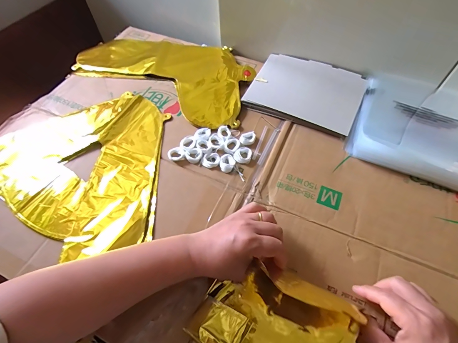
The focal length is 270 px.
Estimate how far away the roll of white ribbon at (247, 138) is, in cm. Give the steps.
Endpoints: (239, 138), (255, 138)
True span ≈ 2.9 cm
Apparent span = 255 − 239 = 16 px
Distance from the camera = focal length × true span / apparent span = 270 × 2.9 / 16 = 48.9 cm
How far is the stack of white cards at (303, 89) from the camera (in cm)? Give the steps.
Endpoints: (255, 77), (358, 108)
True span ≈ 21.3 cm
Apparent span = √((358 − 255)² + (108 − 77)²) = 108 px
Distance from the camera = focal length × true span / apparent span = 270 × 21.3 / 108 = 53.2 cm
